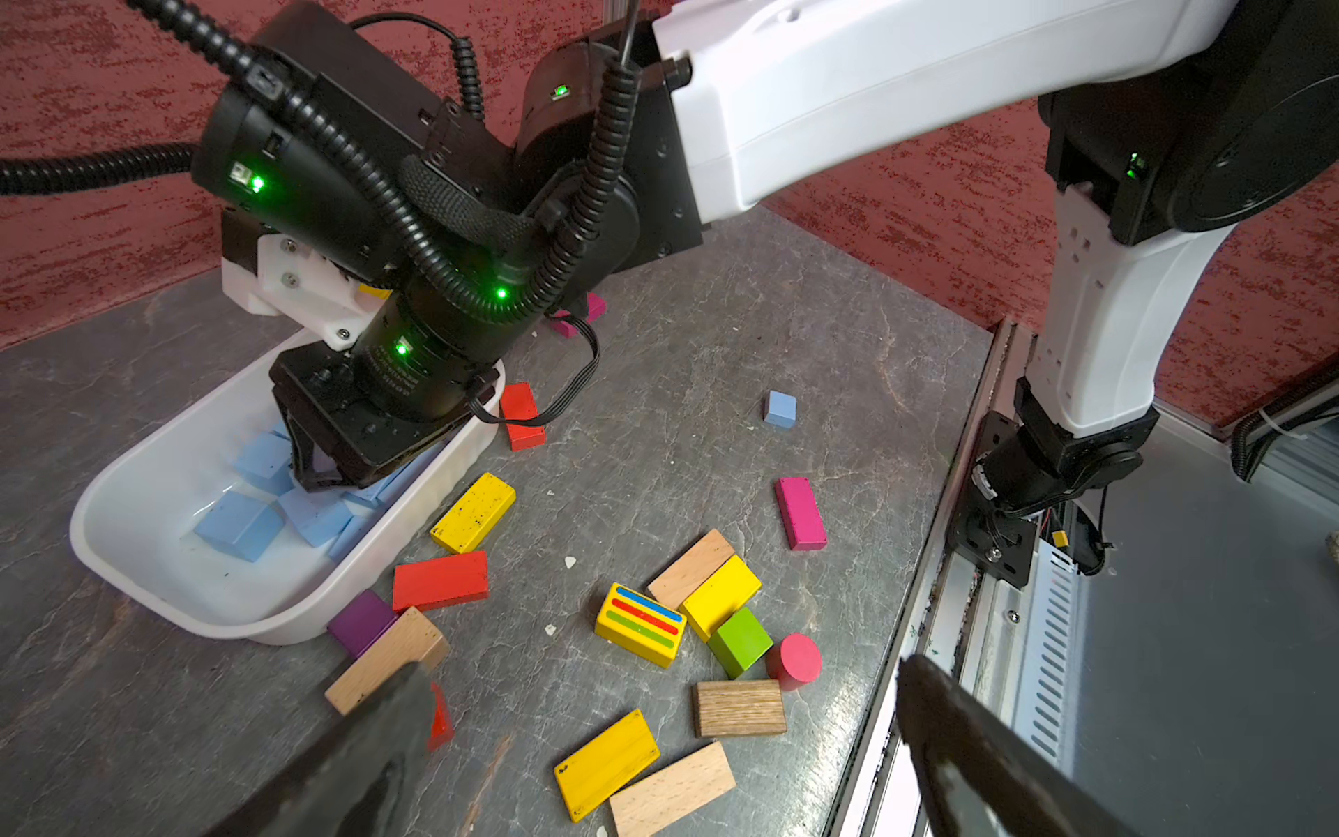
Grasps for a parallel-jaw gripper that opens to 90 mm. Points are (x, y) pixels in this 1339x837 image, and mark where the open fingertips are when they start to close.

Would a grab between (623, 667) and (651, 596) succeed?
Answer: Yes

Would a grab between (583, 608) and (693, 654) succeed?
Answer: Yes

